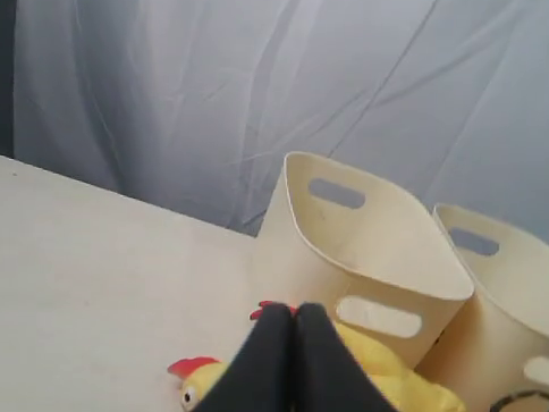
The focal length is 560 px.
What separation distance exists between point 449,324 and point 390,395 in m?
0.13

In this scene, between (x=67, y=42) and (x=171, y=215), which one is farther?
(x=67, y=42)

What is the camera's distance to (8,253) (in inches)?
21.19

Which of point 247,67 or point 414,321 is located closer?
point 414,321

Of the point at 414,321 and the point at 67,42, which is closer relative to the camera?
the point at 414,321

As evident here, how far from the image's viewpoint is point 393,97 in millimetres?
790

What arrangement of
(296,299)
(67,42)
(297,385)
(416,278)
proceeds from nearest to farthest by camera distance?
(297,385), (296,299), (416,278), (67,42)

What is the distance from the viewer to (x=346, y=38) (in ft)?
2.48

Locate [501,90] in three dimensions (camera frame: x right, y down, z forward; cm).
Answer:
(32.2, -16.4, 78.5)

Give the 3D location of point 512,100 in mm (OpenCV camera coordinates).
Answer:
(340, -151, 792)

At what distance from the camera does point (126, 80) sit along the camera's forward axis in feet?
2.81

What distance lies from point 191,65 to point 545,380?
59.6 centimetres

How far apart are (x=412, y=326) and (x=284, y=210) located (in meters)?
0.16

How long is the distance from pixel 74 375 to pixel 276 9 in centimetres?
52.4

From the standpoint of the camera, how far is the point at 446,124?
807 mm

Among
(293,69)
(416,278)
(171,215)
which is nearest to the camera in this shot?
(416,278)

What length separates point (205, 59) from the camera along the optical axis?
2.625 ft

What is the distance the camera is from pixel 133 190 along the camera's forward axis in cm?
96.3

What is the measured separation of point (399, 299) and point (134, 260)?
287 millimetres

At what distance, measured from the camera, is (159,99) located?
846 millimetres

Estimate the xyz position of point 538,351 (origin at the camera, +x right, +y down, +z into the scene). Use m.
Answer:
(0.229, 0.126, 0.485)

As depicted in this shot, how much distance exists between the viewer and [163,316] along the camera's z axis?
0.54 meters

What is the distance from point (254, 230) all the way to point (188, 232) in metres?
0.23
